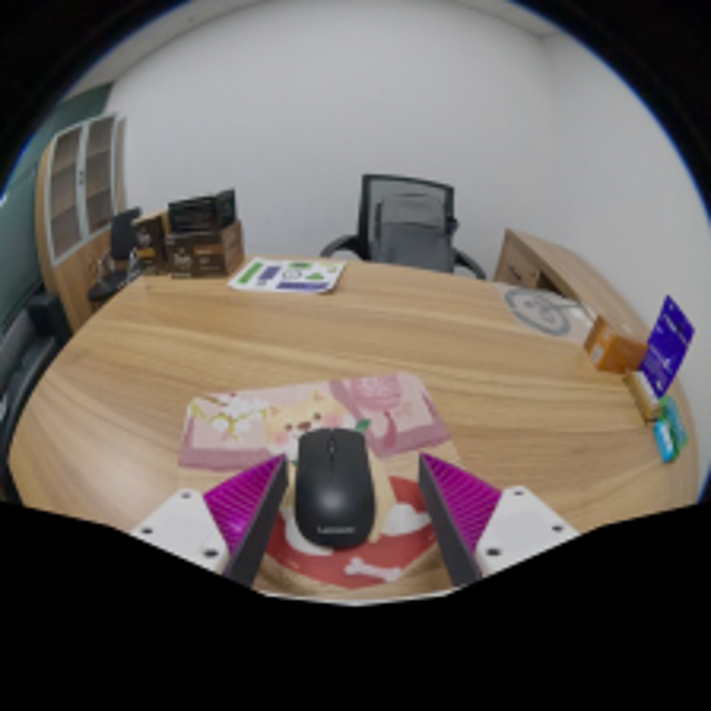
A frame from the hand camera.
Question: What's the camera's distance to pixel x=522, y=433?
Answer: about 26 centimeters

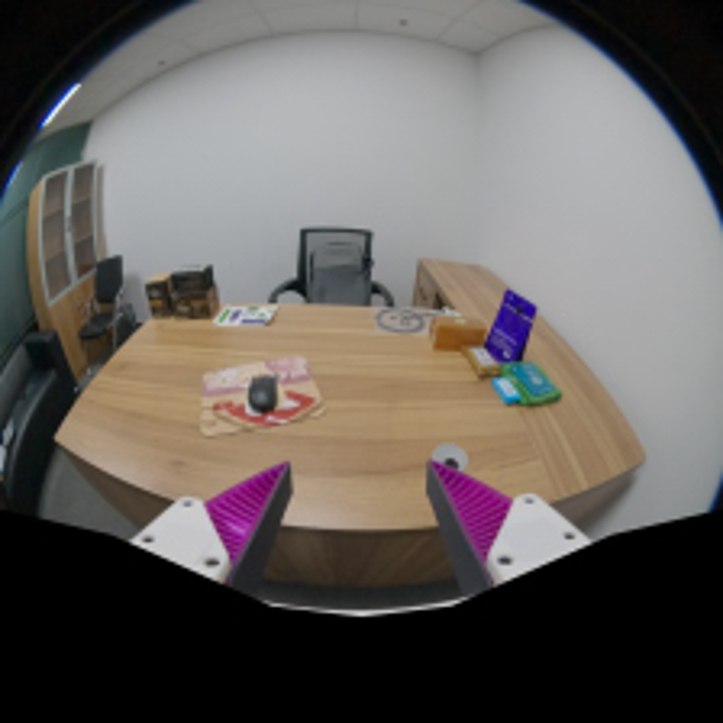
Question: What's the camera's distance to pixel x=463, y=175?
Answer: about 160 centimeters

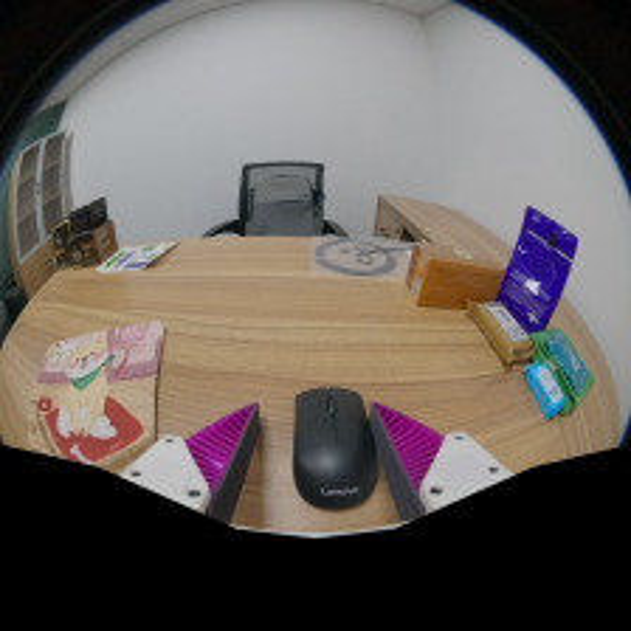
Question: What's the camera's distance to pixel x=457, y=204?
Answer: about 113 centimeters

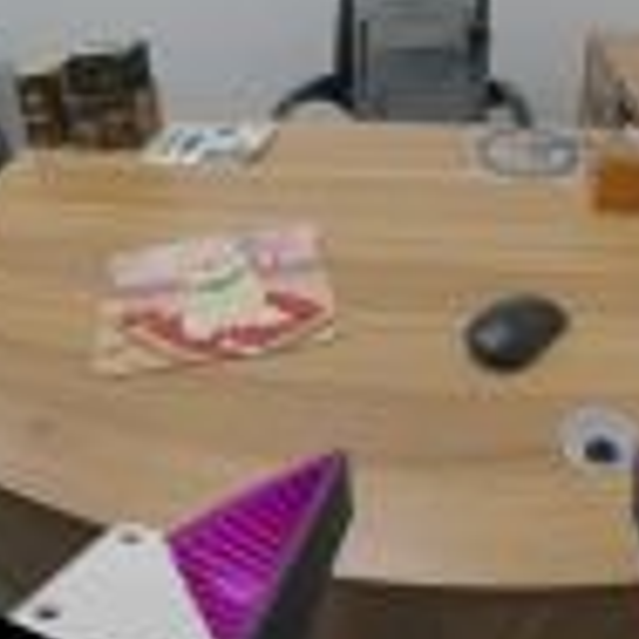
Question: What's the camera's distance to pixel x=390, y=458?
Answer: about 46 centimeters

